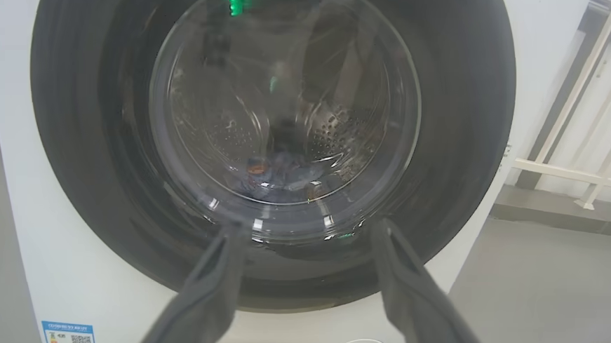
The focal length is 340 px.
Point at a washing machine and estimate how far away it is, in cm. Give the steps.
Position in the image: (273, 76)
Edges: (2, 150), (515, 150)
Size in pixels = 515 - 2 = 513 px
Physical size ~ 58.2 cm
Distance from the camera = focal length * physical size / size in pixels = 340 * 58.2 / 513 = 38.6 cm
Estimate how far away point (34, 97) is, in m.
0.299
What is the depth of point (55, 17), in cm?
27.2
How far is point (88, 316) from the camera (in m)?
0.456
